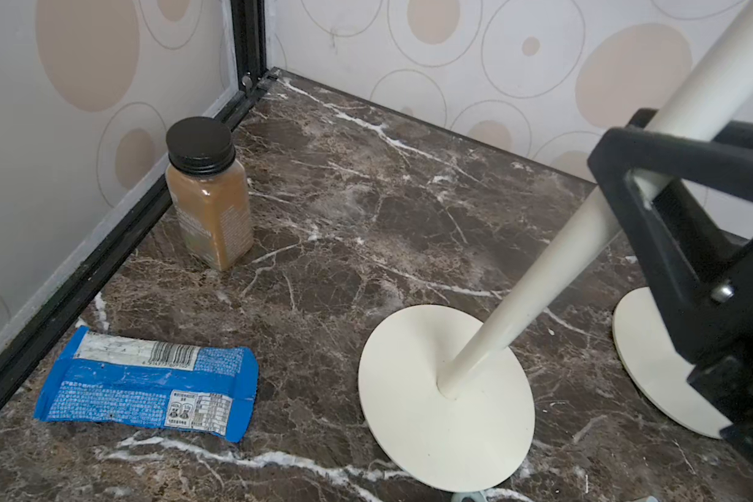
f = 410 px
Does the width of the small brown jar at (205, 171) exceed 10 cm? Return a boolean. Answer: false
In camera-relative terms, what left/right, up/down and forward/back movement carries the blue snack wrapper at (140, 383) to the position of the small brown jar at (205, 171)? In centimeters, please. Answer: right: 4.4 cm; up: 13.1 cm; back: 0.3 cm
